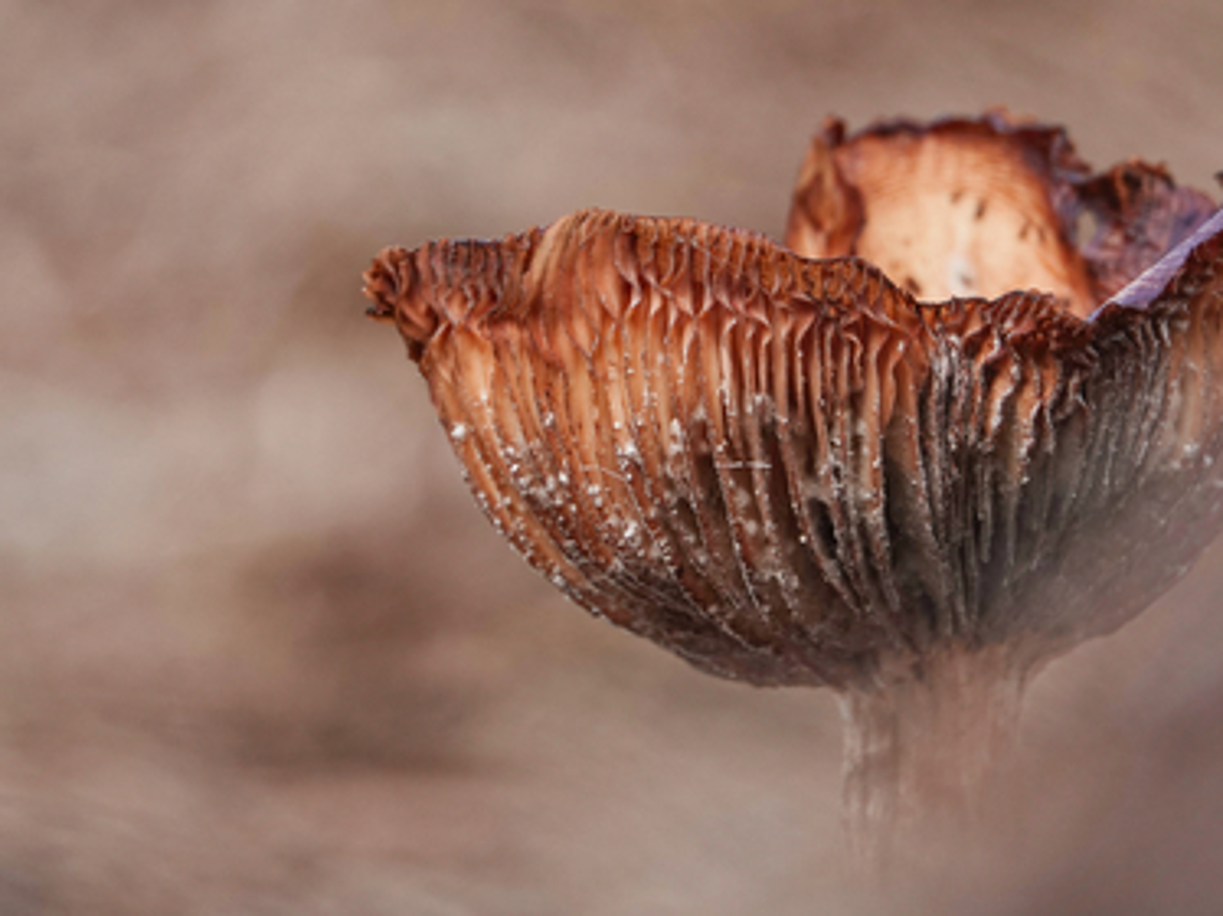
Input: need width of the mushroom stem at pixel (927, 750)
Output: 1 cm
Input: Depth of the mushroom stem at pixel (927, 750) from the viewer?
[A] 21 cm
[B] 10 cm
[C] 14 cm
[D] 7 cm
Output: [B] 10 cm
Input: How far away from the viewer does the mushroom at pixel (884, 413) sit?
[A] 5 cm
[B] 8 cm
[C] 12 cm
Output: [B] 8 cm
